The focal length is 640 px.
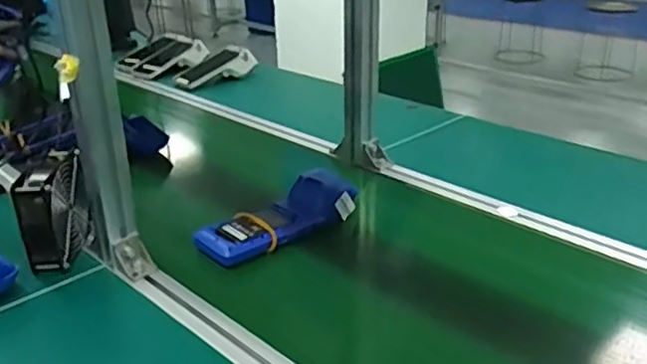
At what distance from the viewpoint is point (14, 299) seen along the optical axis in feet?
2.406

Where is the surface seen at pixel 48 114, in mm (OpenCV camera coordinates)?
(-464, -113, 1087)

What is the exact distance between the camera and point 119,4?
1784 mm

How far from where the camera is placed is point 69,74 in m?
0.687

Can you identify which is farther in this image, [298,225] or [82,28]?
[298,225]

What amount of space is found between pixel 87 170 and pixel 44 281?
140 millimetres

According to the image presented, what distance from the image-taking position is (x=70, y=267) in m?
0.800

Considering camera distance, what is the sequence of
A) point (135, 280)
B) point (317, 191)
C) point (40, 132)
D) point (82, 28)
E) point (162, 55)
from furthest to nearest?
1. point (162, 55)
2. point (40, 132)
3. point (317, 191)
4. point (135, 280)
5. point (82, 28)

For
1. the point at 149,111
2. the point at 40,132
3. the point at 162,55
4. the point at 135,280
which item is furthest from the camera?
the point at 162,55

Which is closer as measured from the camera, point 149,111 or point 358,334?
point 358,334

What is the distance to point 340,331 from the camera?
1181 millimetres

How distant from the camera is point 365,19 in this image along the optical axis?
0.993m

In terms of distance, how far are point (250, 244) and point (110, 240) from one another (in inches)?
6.59

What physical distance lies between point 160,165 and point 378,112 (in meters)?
0.433

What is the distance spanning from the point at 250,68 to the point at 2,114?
1.880 feet

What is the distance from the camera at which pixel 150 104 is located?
5.285 feet

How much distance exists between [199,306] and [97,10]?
0.379 meters

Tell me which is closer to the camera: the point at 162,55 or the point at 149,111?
the point at 149,111

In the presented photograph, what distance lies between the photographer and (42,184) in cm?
75.2

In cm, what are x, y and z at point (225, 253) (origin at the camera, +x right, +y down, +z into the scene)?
(-12.0, 8.7, 78.6)

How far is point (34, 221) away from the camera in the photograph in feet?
2.515

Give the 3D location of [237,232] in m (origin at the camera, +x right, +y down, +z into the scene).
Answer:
(-0.111, 0.065, 0.832)

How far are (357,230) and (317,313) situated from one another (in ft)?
0.555
